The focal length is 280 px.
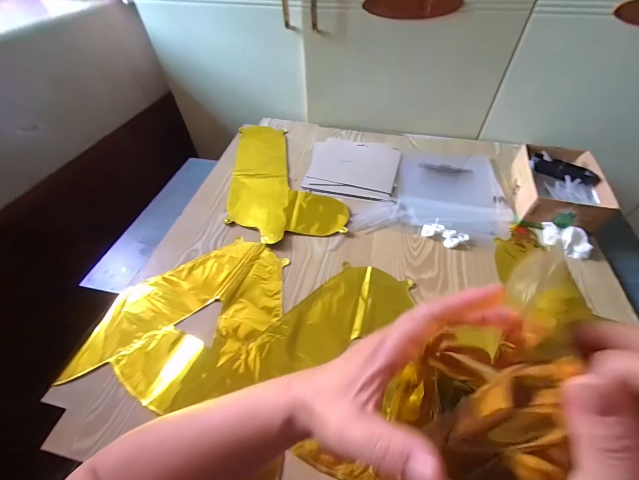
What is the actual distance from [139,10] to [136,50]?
39.3 cm

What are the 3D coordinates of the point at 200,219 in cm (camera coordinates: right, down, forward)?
(-24.3, -4.1, 57.9)

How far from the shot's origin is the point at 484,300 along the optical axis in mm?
167

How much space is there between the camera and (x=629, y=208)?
783 millimetres

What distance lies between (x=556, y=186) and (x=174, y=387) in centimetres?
74.1

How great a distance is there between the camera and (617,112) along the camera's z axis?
0.724m

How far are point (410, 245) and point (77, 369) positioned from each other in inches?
21.61

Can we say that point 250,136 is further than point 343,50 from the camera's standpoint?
Yes

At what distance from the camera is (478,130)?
0.752 metres

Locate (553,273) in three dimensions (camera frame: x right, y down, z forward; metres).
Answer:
(0.391, 0.056, 0.476)

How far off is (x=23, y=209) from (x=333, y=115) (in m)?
0.819

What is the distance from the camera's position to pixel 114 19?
3.281 feet

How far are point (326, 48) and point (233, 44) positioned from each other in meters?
0.532

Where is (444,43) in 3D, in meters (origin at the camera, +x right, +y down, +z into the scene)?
(0.286, -0.449, 0.649)

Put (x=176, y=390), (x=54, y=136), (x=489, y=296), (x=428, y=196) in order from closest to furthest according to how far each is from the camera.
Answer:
(x=489, y=296) < (x=176, y=390) < (x=428, y=196) < (x=54, y=136)

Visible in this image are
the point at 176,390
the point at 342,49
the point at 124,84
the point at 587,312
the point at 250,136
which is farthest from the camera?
the point at 124,84

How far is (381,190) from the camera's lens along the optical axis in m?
0.622

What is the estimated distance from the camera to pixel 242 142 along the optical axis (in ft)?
2.468

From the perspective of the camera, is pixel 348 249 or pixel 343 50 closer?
pixel 348 249

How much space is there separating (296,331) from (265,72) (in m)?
1.096

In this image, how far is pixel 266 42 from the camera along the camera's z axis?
1.070 metres

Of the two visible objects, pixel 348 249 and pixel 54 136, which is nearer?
pixel 348 249

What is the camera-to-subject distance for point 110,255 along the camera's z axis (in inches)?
21.86
